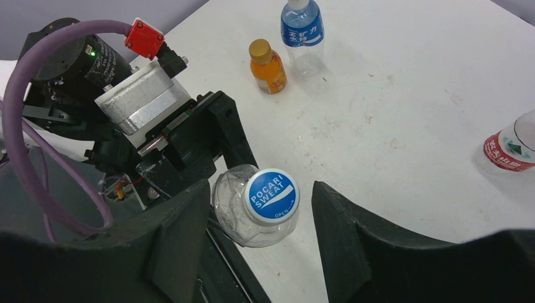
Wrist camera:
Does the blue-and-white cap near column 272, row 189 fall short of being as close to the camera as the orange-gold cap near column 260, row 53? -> No.
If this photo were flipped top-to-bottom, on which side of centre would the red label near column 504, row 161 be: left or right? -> Right.
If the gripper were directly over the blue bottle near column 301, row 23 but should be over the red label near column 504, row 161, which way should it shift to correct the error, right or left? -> Right.
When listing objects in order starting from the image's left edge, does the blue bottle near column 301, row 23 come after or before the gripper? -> After.
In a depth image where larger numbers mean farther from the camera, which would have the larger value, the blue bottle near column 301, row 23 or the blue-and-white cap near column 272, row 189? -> The blue bottle.
